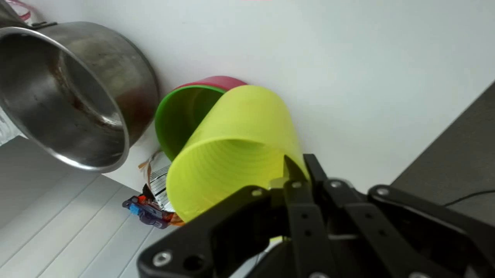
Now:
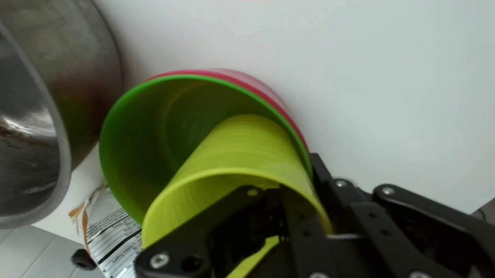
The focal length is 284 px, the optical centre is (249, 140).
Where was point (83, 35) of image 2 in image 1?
[133, 74]
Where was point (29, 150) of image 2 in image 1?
[115, 134]
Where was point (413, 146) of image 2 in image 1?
[336, 126]
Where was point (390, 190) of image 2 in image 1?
on the gripper
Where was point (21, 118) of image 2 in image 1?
[111, 116]
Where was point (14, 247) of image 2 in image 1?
[113, 208]
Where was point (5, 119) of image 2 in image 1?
[103, 117]
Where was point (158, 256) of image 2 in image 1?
on the gripper
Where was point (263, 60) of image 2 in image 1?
[232, 76]
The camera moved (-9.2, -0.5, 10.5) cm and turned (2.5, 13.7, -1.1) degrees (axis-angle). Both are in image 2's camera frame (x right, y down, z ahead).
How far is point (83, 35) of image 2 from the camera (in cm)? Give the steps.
In image 1: (133, 74)
Lens distortion: small
Corrected for the turn = (133, 74) rotated by (-2.5, -13.7, 1.1) degrees = (47, 75)
Shift in y = 75 - 35 = 40 px
Pixels from centre = 75 - 140 = -65 px
Depth = (focal length * move down - pixels from centre * move ahead) / shift = (284 * (-0.5) - (-65) * 10.5) / 40 = (-142 - (-682.5)) / 40 = 540.5 / 40 = 13.5 cm
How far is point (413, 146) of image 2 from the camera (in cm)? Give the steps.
In image 1: (336, 126)
Lens distortion: small
Corrected for the turn = (336, 126) rotated by (-2.5, -13.7, 1.1) degrees = (266, 140)
Shift in x = 266 - 413 = -147 px
Pixels from centre = 266 - 249 = 17 px
Depth = (focal length * move right - pixels from centre * move ahead) / shift = (284 * (-9.2) - 17 * 10.5) / (-147) = (-2612.8 - 178.5) / (-147) = -2791.3 / (-147) = 19.0 cm
